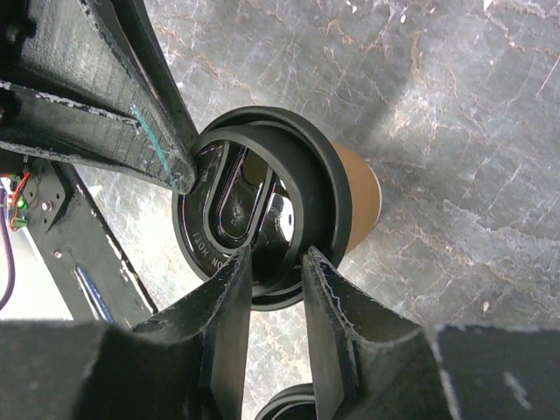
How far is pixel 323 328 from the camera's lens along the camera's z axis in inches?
3.40

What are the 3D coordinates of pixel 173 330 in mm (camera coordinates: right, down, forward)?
(-20, 22, 70)

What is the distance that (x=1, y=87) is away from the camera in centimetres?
12.7

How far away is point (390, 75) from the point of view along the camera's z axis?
219mm

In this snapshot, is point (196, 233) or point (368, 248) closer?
point (196, 233)

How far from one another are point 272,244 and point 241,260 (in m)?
0.024

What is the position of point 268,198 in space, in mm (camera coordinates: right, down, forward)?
(-5, -5, 145)

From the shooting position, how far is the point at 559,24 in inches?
6.91

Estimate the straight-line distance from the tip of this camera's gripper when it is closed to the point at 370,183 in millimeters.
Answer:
75

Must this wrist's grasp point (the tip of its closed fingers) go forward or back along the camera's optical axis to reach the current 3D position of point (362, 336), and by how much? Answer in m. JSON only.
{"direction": "back", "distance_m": 0.085}

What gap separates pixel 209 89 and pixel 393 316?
10.01 inches

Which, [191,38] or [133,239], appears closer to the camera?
[191,38]

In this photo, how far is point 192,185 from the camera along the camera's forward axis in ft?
0.544

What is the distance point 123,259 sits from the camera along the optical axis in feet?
1.198

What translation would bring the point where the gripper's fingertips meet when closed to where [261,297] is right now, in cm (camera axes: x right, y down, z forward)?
(-0.7, 1.7, 0.1)

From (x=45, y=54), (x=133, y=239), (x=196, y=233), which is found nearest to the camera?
(x=45, y=54)

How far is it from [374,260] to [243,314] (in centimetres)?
13.8

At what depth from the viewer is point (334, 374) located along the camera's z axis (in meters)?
0.068

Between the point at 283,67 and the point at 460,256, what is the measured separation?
16.4 centimetres

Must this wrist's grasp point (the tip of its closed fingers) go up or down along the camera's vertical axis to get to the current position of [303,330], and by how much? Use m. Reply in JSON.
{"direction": "down", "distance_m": 0.067}

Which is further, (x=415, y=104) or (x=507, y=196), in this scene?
(x=415, y=104)

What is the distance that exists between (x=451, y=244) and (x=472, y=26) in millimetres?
115

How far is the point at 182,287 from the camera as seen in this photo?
325mm

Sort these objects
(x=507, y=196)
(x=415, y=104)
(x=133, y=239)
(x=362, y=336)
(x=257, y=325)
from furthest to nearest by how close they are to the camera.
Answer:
(x=133, y=239)
(x=257, y=325)
(x=415, y=104)
(x=507, y=196)
(x=362, y=336)

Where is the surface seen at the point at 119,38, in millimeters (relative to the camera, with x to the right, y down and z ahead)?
(-55, -59, 129)

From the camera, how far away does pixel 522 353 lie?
0.032 meters
